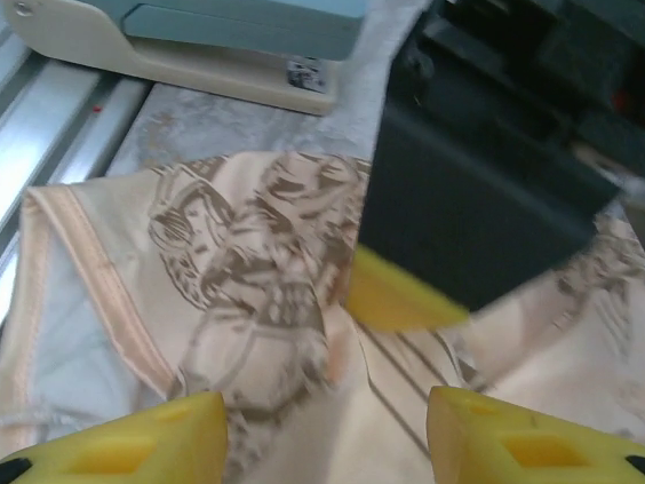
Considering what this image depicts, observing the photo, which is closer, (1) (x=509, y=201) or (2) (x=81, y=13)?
(1) (x=509, y=201)

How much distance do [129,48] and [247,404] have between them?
161 mm

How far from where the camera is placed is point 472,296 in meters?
0.111

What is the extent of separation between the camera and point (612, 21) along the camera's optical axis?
8.0cm

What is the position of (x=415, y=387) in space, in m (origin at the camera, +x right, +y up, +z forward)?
(0.043, -0.067, 0.205)

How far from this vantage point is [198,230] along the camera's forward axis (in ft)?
0.653

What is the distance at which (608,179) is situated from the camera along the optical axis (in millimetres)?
96

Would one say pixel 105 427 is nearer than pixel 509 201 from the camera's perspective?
Yes

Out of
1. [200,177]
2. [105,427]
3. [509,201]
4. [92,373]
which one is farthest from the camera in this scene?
[200,177]

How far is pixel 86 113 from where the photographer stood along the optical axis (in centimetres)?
19.9

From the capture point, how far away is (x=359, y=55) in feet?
0.912

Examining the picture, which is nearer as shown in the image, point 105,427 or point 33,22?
point 105,427

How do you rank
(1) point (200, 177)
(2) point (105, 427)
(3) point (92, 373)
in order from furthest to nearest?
(1) point (200, 177), (3) point (92, 373), (2) point (105, 427)

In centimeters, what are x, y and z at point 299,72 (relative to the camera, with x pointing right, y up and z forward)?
(-1.3, 9.0, 23.7)

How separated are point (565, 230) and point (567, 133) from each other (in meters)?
0.021

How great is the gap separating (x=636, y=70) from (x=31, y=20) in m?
0.211

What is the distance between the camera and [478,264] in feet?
0.350

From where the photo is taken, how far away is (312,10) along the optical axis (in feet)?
0.611

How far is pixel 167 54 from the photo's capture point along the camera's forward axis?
208 millimetres

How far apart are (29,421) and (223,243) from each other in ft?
0.317

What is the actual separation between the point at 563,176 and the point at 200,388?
142 millimetres

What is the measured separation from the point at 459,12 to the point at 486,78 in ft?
0.048

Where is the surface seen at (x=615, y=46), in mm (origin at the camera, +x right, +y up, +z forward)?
(54, 36, 81)
